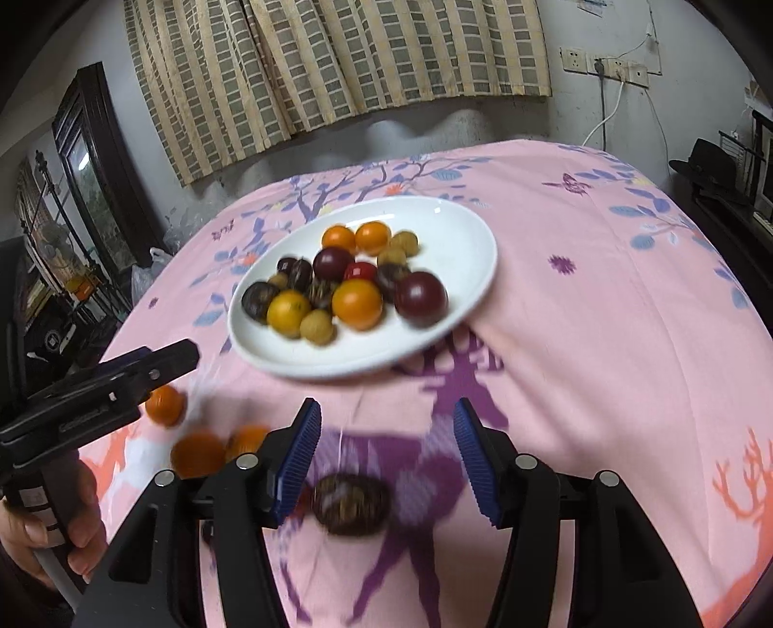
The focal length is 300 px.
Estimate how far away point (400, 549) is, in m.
0.127
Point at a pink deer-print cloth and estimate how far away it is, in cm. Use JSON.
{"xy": [616, 345], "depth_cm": 16.7}
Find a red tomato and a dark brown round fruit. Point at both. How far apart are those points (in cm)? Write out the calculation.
Red tomato: at (361, 269), depth ≈ 24.6 cm
Dark brown round fruit: at (420, 293), depth ≈ 19.6 cm
Difference in the image plane ≈ 5.1 cm
Depth difference = 24.6 − 19.6 = 5.0 cm
Distance = √(difference in the image plane² + depth difference²) = √(5.1² + 5.0²) = 7.1 cm
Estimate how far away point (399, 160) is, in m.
0.494
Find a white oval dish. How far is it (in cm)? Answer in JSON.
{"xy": [457, 243], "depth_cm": 27.2}
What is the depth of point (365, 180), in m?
0.461
